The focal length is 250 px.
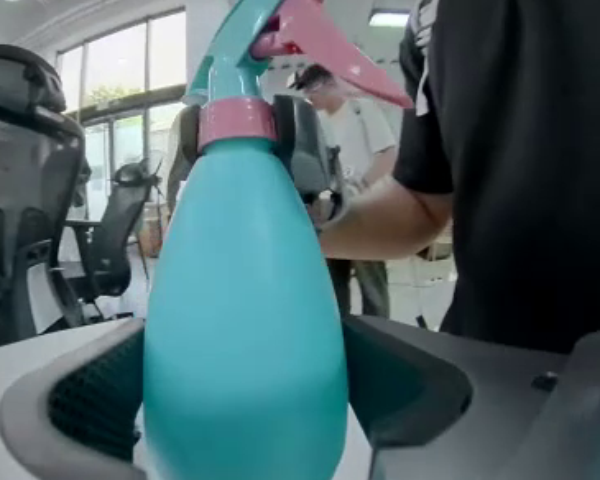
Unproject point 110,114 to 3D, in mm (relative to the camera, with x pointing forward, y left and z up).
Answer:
(3248, 3355, 2232)

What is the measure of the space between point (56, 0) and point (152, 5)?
6.844 ft

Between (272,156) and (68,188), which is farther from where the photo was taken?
(68,188)

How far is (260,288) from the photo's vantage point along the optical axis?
0.085 meters

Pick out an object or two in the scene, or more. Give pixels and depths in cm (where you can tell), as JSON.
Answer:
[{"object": "pink trigger", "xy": [334, 51]}, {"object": "teal spray bottle", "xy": [244, 321], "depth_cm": 8.1}]

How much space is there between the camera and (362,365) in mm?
102

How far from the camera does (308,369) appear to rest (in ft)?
0.285

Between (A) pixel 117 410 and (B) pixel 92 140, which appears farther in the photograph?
(B) pixel 92 140

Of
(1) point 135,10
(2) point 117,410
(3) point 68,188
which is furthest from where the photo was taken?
(1) point 135,10

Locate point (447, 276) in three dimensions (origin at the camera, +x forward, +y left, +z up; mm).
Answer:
(2837, -1722, -459)

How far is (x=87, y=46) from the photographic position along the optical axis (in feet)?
9.223

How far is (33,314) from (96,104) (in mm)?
4985

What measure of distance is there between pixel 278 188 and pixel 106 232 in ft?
5.089

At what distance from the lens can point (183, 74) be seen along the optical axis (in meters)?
3.251

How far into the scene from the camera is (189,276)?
0.273 ft

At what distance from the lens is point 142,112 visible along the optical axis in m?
3.342

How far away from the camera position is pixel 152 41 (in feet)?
9.916

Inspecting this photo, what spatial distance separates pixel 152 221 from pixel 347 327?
3.661 meters
